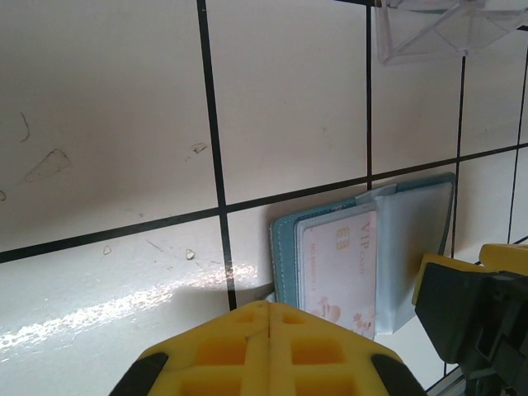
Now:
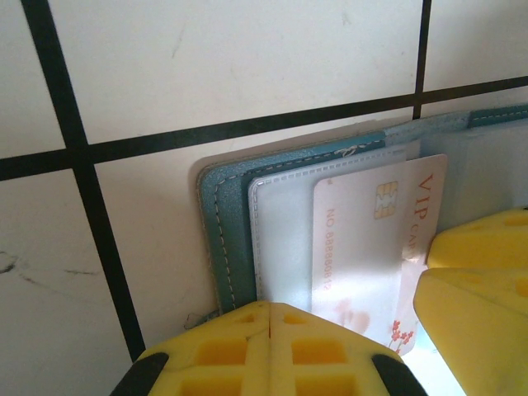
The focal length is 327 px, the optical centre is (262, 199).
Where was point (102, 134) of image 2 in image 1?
[232, 200]
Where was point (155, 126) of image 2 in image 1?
[250, 197]
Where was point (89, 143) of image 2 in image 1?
[226, 204]
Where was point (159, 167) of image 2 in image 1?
[250, 214]
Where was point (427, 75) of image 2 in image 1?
[373, 165]
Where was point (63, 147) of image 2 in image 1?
[217, 206]
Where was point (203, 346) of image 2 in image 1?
on the gripper
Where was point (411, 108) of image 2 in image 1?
[365, 183]
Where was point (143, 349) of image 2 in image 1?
[235, 307]
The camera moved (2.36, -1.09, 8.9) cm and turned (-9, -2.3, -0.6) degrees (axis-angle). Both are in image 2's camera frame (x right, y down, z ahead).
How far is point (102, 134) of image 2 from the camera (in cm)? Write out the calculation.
In image 1: (232, 200)
Lens distortion: small
Corrected for the turn = (232, 200) rotated by (9, 2.3, 0.6) degrees = (245, 148)
Disparity in x = 245 - 102 = 143 px
Pixels from centre = 245 - 262 = -17 px
Depth = (focal length * move right - pixels from centre * move ahead) / disparity = (327 * 2.36 - (-17) * 8.9) / 143 = (771.72 - (-151.3)) / 143 = 923.02 / 143 = 6.5 cm
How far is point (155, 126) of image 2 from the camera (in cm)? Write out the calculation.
In image 1: (250, 197)
Lens distortion: small
Corrected for the turn = (250, 197) rotated by (9, 2.3, 0.6) degrees = (263, 145)
Disparity in x = 263 - 155 = 108 px
Pixels from centre = 263 - 262 = 1 px
Depth = (focal length * move right - pixels from centre * move ahead) / disparity = (327 * 2.36 - 1 * 8.9) / 108 = (771.72 - 8.9) / 108 = 762.82 / 108 = 7.1 cm
